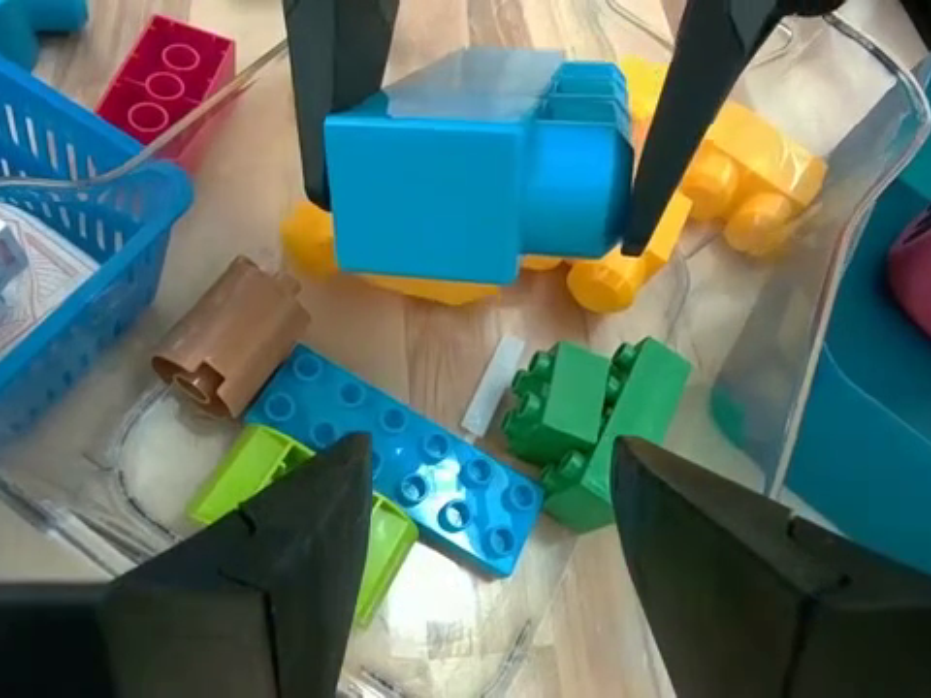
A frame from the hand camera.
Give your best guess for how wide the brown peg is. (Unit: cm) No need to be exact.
3 centimeters.
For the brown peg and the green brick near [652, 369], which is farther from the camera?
The green brick.
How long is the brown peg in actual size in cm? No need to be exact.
5 centimeters.
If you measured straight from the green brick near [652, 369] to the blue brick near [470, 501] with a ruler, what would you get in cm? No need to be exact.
8 centimeters.
